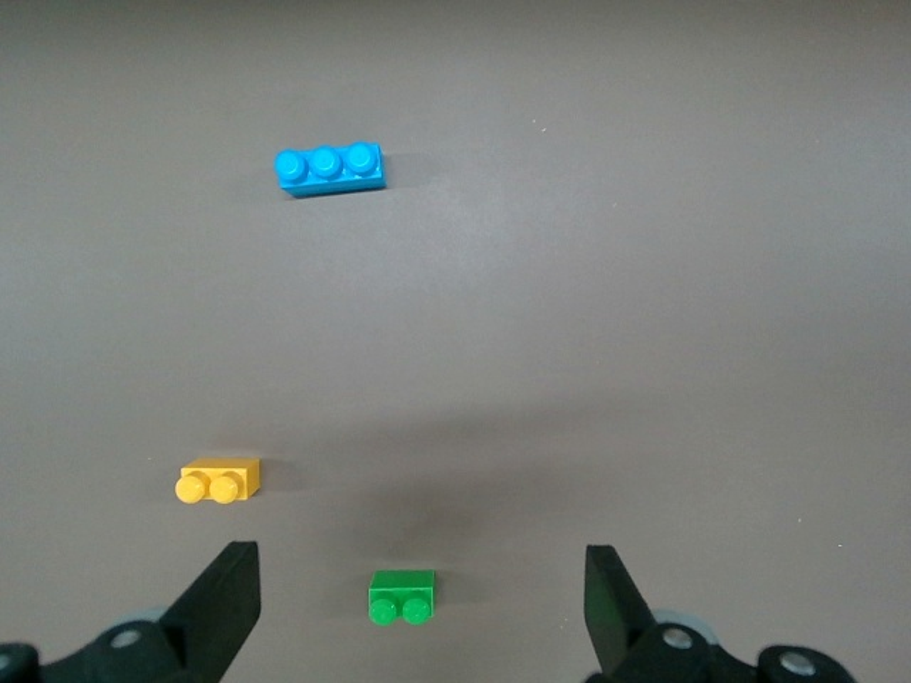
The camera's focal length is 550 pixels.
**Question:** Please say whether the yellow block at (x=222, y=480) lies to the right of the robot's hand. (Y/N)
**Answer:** N.

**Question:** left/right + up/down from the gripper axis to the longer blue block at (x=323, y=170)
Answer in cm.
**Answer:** Go 11.1cm left and 19.1cm up.

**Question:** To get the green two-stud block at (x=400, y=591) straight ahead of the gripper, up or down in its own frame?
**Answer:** It's down in the gripper's frame.

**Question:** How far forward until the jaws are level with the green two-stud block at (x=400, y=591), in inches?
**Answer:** 13.9in or so.

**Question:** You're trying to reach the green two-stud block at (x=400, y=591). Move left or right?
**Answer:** Confirmed: left.

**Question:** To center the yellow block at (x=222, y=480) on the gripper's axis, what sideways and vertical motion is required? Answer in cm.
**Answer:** It's 21.0cm left and 9.0cm down.

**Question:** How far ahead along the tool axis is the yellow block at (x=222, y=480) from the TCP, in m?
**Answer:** Close to 0.336m.

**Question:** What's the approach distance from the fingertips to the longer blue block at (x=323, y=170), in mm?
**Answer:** Around 342mm to go.

